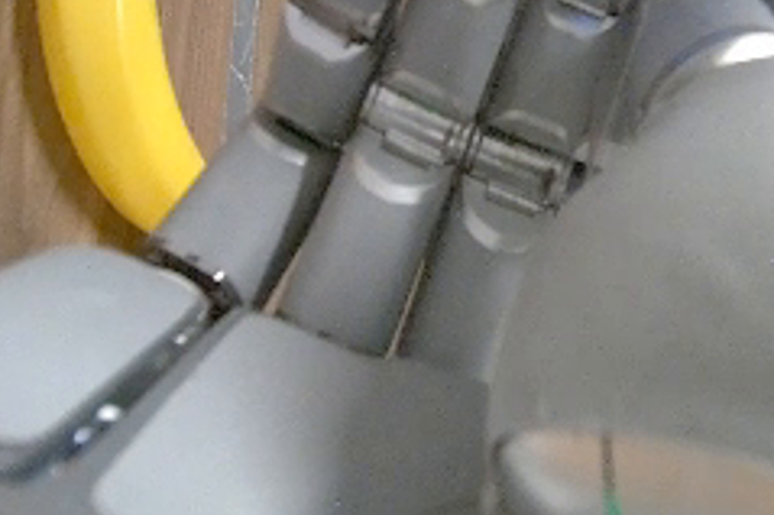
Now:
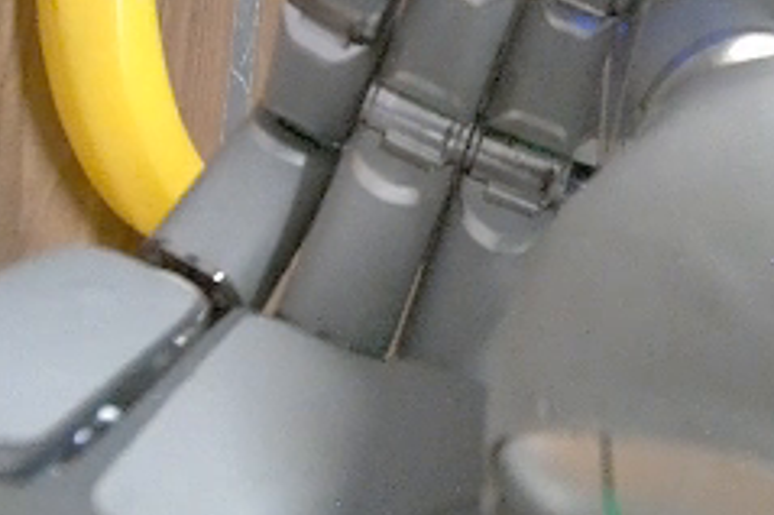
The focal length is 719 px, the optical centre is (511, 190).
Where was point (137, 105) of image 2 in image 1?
[138, 103]
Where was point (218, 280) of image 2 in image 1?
on the gripper
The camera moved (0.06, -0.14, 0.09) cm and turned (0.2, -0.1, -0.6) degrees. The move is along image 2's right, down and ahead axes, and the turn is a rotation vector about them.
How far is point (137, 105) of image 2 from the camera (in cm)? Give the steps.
Same point in image 1: (138, 103)
Lens distortion: small
Without the rotation = (138, 103) rotated by (-0.2, 0.1, 0.6) degrees = (141, 102)
Parallax in x = 141 - 137 = 4 px, too small to triangulate
Depth by eye ≈ 24.8 cm
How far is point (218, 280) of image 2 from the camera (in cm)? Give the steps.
Same point in image 1: it moves with the camera, so can't triangulate
Depth by eye ≈ 8.7 cm
